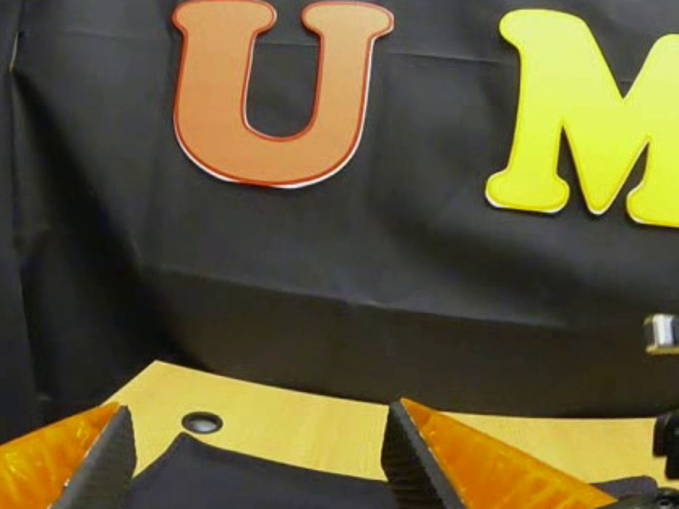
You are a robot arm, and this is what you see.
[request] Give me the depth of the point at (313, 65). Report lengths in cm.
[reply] 63.0 centimeters
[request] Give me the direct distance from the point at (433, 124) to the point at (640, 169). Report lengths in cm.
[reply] 29.9 centimeters
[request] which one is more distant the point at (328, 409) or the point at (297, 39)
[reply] the point at (328, 409)
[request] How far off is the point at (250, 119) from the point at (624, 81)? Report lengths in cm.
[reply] 51.7 centimeters
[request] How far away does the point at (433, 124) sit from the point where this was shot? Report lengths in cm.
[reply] 63.0 centimeters
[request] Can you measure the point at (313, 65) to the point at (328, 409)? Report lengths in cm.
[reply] 54.6 centimeters
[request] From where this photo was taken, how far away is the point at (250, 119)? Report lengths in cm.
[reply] 65.3 centimeters
